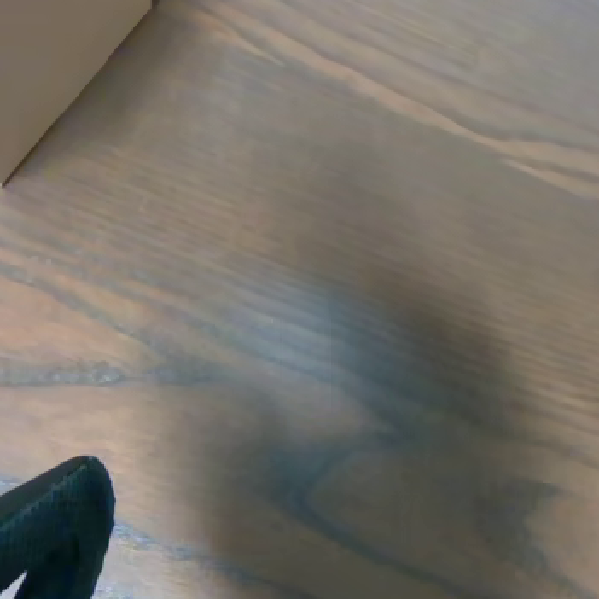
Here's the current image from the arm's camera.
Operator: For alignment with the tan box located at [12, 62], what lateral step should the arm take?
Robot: left 13.3 centimeters
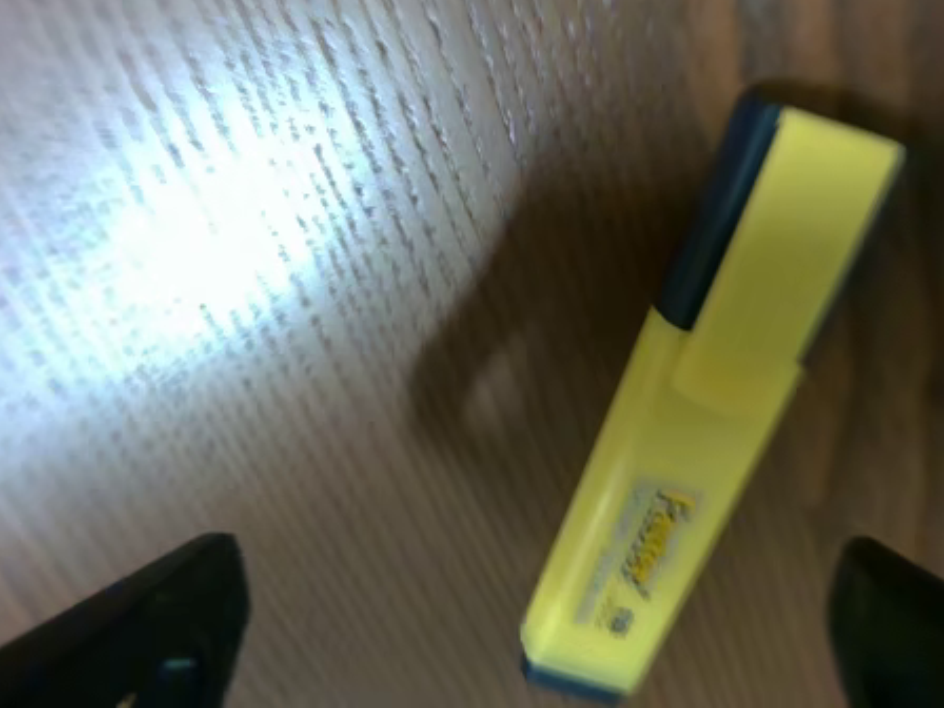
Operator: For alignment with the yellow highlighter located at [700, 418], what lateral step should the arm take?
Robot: right 2.7 centimeters
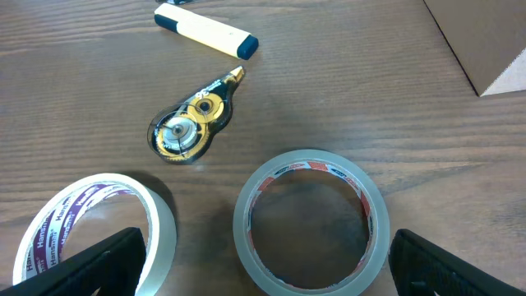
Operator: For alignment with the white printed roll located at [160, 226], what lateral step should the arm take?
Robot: left 6.2 centimeters
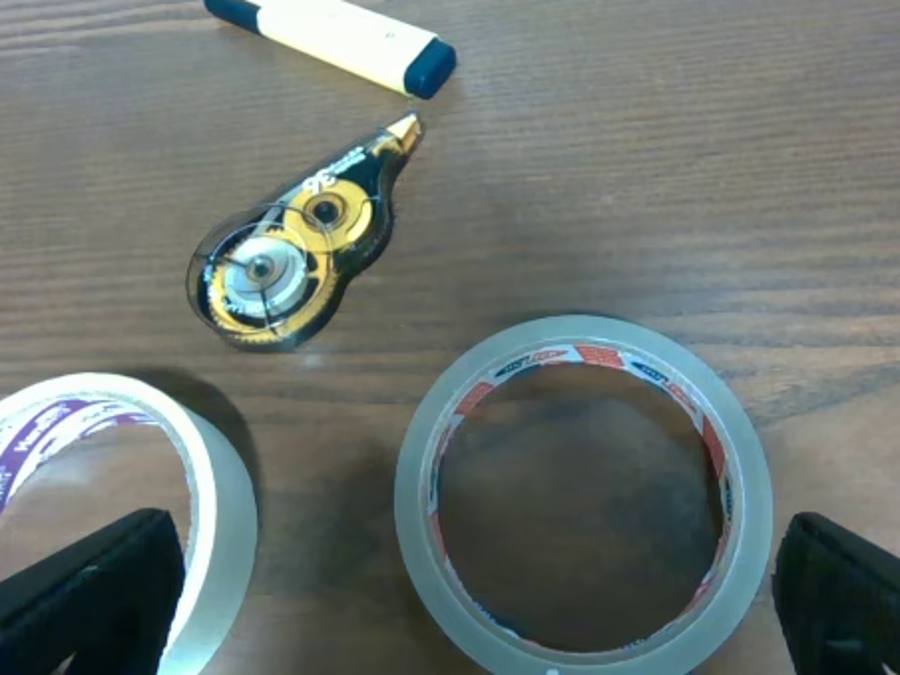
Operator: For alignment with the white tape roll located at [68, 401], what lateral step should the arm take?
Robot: left 11.3 centimeters
